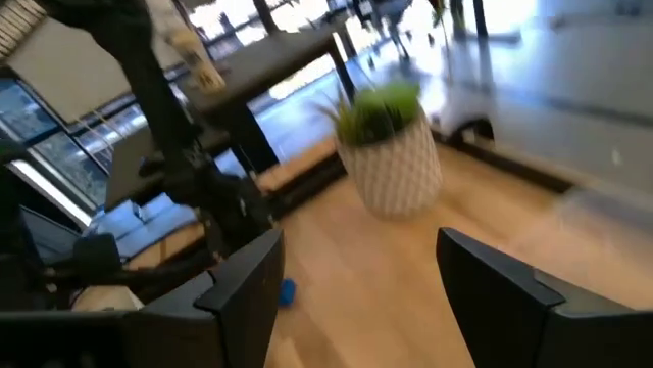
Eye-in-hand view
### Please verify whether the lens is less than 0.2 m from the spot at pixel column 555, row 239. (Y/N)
N

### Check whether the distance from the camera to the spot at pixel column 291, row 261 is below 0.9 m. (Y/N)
Y

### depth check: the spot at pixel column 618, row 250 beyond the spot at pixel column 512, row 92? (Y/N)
N

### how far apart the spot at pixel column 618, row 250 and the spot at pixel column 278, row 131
~2.943 m

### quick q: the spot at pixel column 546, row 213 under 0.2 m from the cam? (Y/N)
N

